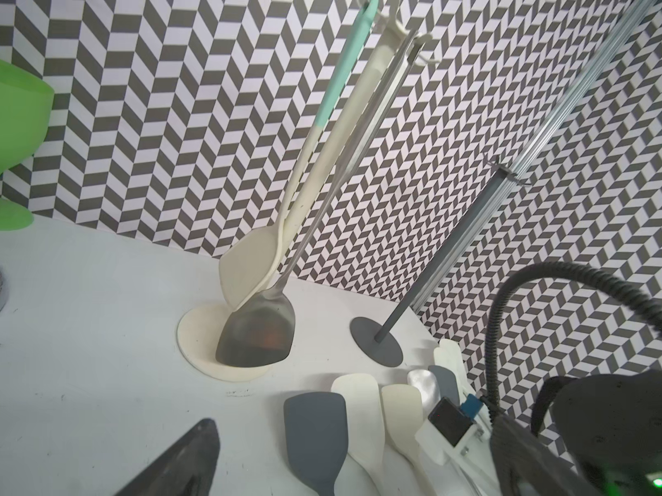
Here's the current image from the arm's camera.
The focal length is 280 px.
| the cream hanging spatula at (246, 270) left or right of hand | left |
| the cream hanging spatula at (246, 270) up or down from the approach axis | down |
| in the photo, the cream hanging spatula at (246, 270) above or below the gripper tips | above |
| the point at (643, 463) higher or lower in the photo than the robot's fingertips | lower |
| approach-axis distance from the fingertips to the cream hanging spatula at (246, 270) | 23.2 centimetres |
